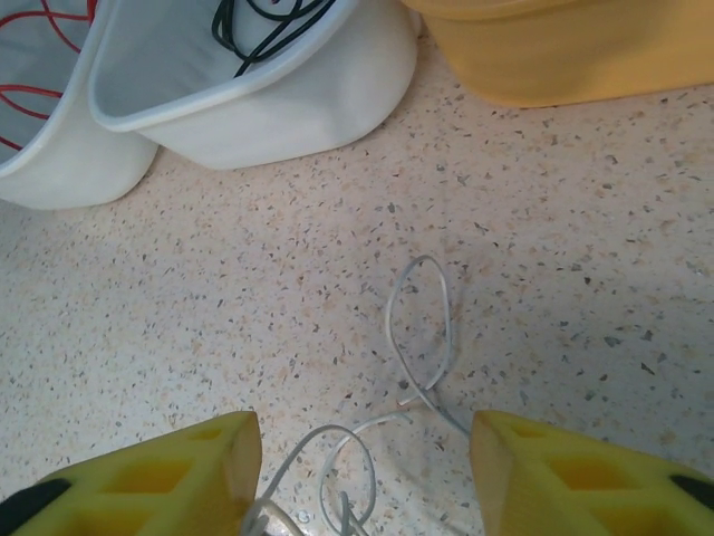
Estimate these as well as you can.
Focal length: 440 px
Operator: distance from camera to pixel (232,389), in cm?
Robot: 19.5 centimetres.
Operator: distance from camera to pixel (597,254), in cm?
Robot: 14.7 centimetres.
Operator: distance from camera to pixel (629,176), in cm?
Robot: 15.0 centimetres.
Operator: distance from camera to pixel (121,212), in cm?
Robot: 27.9 centimetres.
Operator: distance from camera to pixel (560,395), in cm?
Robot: 13.8 centimetres.
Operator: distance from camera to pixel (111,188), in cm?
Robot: 26.5 centimetres.
